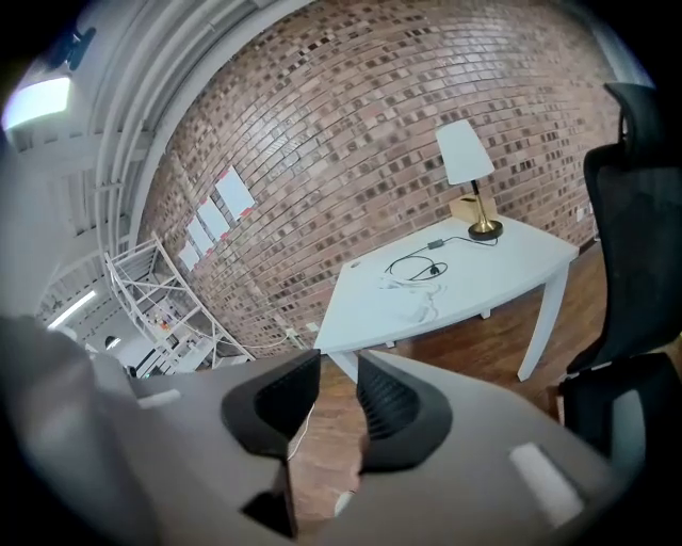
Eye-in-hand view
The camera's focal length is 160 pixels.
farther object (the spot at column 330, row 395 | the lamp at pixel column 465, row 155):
The spot at column 330, row 395
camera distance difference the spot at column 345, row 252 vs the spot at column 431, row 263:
42.4 cm
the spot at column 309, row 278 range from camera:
105.2 cm
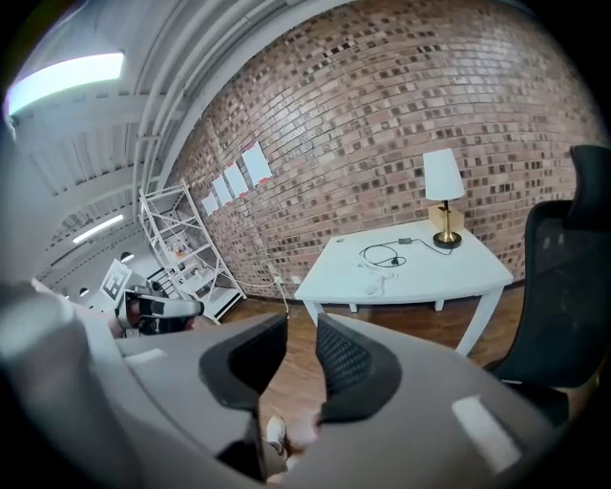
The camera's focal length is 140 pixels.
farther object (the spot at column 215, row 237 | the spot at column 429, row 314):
The spot at column 215, row 237
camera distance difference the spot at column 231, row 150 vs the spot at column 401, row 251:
50.7 cm
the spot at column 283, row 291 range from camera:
162.5 cm
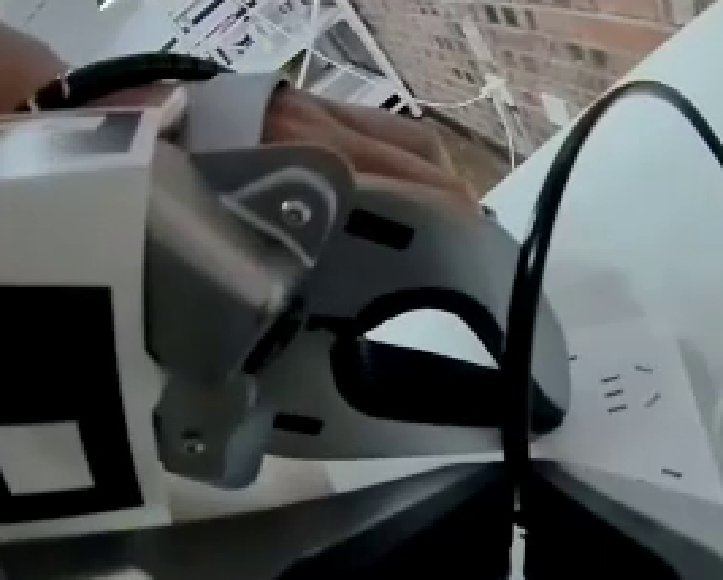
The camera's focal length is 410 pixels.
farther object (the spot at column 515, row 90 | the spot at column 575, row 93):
The spot at column 515, row 90
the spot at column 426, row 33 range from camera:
115.9 cm
